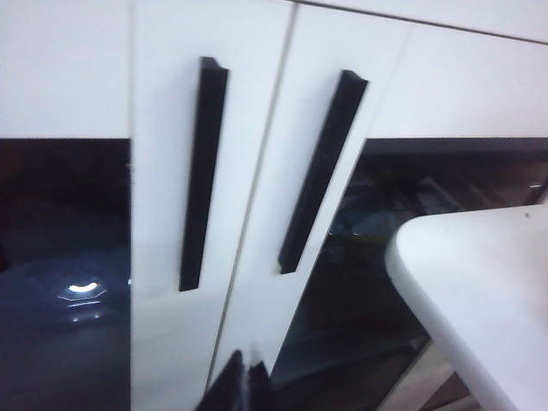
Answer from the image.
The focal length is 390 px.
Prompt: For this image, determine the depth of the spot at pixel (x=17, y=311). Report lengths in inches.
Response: 9.7 in.

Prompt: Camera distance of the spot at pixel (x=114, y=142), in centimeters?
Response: 19.1 cm.

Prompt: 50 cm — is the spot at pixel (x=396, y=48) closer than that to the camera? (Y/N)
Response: Y.

